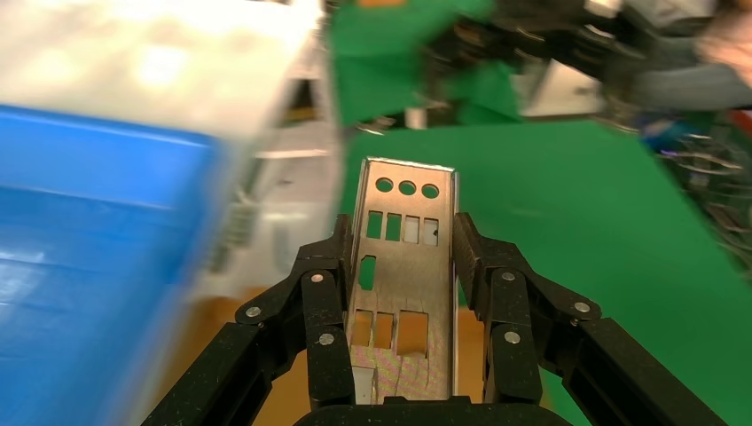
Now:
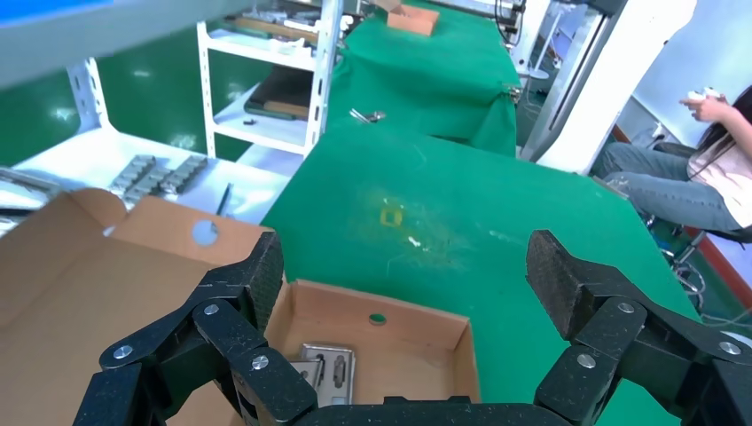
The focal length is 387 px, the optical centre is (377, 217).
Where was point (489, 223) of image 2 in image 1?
[509, 200]
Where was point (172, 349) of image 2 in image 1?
on the gripper
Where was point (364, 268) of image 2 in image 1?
hidden
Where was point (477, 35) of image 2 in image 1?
out of view
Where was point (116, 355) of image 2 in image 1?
on the gripper
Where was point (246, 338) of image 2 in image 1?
on the gripper
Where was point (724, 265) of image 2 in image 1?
out of view
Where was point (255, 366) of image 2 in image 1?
on the gripper
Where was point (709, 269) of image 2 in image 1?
out of view
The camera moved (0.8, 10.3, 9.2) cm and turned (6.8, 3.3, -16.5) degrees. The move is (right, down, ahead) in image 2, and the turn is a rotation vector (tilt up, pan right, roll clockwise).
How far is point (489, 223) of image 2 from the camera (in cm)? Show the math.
In image 1: (509, 200)
Lens distortion: small
With the camera's turn undone = (509, 200) rotated by (-6.8, -3.3, 16.5) degrees = (479, 280)
Shift in y = 280 - 223 = 57 px
Pixels from centre = 280 - 217 = 63 px
Depth = (focal length · move down - pixels from centre · move ahead) / shift = (387 · 10.3 - 63 · 9.2) / 57 = (3986.1 - 579.6) / 57 = 3406.5 / 57 = 59.8 cm
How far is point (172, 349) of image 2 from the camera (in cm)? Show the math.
In image 1: it moves with the camera, so can't triangulate
Depth by eye ≈ 9.9 cm
